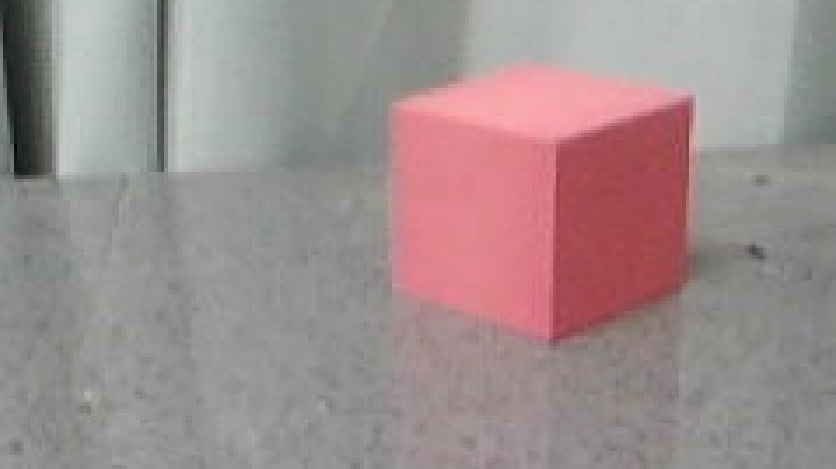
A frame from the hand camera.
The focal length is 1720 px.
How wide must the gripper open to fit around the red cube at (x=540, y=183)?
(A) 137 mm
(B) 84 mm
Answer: B
